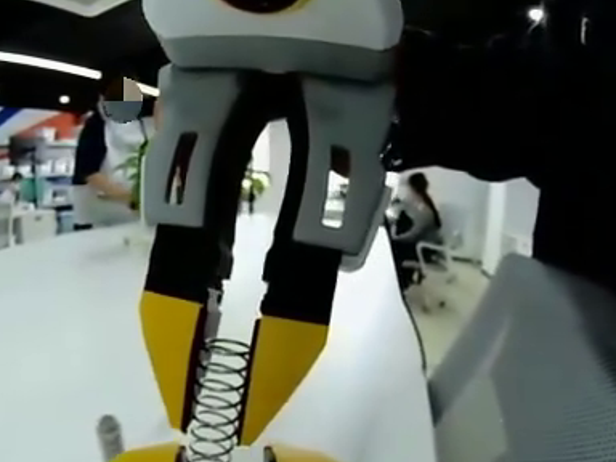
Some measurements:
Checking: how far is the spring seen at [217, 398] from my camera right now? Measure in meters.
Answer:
0.096 m.
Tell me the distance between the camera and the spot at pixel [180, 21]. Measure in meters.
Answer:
0.086 m.
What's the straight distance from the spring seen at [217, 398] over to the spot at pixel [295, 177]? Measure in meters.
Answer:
0.076 m.
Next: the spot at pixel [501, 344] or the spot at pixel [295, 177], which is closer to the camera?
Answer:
The spot at pixel [295, 177].
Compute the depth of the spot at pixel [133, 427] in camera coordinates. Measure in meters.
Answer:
0.209 m.
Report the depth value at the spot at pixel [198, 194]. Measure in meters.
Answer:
0.104 m.
